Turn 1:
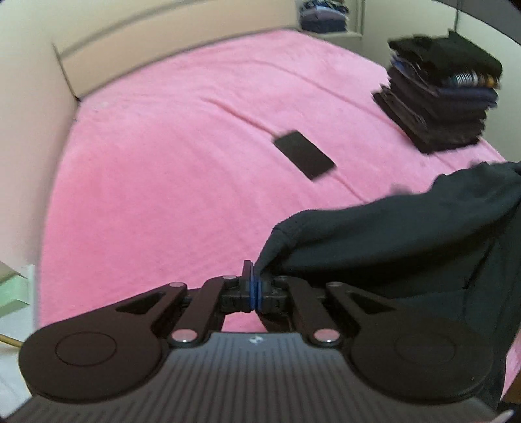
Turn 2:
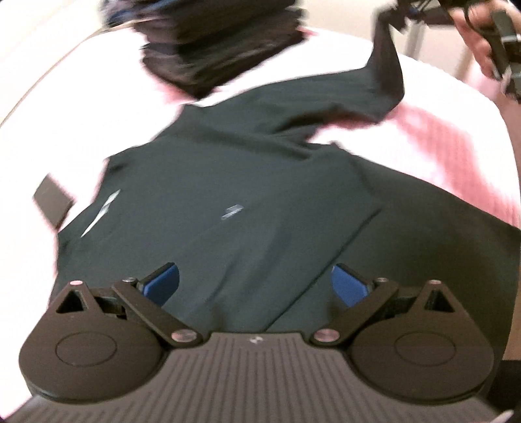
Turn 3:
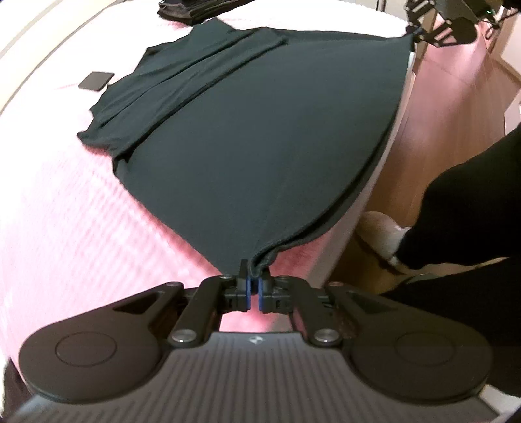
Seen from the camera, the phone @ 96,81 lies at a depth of 0.493 metres.
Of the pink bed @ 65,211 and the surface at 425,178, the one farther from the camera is the surface at 425,178.
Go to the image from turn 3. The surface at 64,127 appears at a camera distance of 0.445 metres.
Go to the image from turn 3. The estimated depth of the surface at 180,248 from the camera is 0.295 metres.
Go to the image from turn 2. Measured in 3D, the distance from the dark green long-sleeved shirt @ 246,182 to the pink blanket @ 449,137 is 0.322 metres.
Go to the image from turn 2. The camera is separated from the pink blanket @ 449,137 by 0.279 metres.
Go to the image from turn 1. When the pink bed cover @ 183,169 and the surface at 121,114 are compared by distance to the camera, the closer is the pink bed cover @ 183,169.
